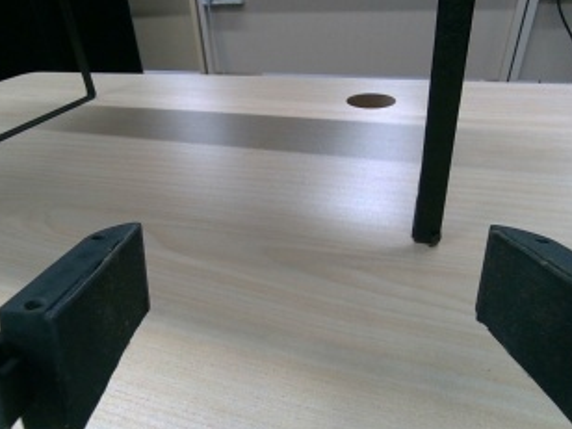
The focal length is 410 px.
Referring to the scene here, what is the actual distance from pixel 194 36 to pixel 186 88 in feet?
3.814

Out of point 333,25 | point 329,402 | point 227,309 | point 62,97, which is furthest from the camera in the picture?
point 333,25

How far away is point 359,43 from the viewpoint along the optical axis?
1299mm

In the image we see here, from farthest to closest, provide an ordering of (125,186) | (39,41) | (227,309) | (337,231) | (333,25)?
1. (333,25)
2. (39,41)
3. (125,186)
4. (337,231)
5. (227,309)

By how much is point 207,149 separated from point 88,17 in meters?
1.175

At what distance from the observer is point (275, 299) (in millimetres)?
169

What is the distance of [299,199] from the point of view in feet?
0.776

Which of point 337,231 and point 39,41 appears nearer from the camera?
point 337,231

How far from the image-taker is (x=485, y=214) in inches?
8.56

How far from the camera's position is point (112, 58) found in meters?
1.298

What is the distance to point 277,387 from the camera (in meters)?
0.136

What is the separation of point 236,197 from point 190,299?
0.282 ft

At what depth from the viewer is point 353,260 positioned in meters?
0.188

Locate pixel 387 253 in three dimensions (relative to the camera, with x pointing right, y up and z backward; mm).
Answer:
(48, -18, -192)

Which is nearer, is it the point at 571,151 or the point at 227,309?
the point at 227,309

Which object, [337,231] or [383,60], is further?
[383,60]

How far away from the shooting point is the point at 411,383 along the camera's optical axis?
0.444 ft

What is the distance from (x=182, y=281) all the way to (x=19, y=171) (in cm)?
19.4

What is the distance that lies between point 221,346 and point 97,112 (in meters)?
0.337

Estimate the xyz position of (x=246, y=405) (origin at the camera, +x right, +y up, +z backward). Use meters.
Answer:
(-0.013, -0.062, -0.130)

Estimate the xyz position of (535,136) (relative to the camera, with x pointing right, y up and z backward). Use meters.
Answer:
(0.183, 0.057, -0.300)

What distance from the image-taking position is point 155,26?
4.922 ft

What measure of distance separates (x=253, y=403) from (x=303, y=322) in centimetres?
3.8
